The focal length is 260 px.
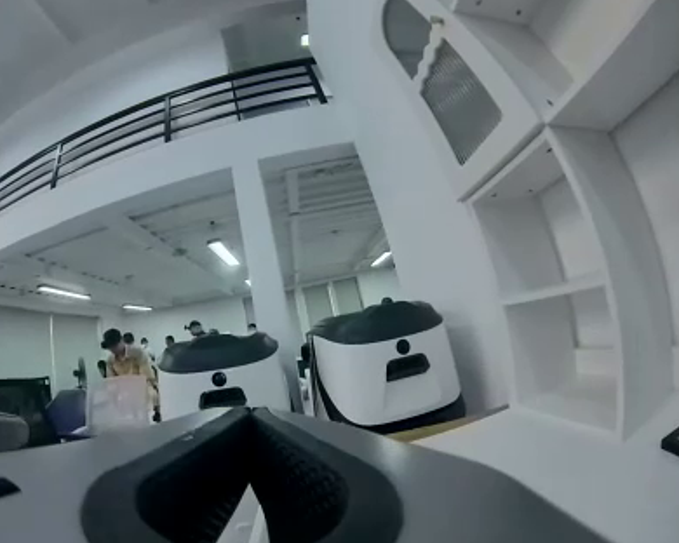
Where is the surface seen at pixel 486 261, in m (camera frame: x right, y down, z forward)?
(0.346, -0.022, 0.618)

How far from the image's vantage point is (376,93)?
1.396 meters

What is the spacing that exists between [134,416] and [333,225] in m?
3.662

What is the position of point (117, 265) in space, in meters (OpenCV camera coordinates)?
(-3.560, -0.119, 3.260)

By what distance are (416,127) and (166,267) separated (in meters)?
4.343

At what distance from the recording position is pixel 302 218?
11.891ft

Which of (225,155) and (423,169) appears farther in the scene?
(225,155)

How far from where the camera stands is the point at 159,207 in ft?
7.859

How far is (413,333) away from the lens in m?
0.969

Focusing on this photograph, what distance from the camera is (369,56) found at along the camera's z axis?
129.9cm

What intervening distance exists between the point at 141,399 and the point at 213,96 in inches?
113.50

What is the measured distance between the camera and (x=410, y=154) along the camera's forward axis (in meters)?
1.296

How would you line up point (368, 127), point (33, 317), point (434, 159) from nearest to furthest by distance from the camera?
point (434, 159), point (368, 127), point (33, 317)

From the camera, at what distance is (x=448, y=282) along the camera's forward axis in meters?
1.240

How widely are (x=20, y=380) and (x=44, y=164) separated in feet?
9.735

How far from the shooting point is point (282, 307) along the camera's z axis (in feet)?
5.485

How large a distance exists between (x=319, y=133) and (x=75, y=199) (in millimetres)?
2335

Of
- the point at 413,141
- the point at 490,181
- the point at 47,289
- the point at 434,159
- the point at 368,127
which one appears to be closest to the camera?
the point at 490,181

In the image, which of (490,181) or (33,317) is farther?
(33,317)

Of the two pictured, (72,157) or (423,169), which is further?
(72,157)

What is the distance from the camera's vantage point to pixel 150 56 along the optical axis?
7.730 feet

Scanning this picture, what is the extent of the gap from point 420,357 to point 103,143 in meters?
3.411

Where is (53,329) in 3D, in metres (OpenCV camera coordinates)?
(-6.293, 1.373, 3.543)
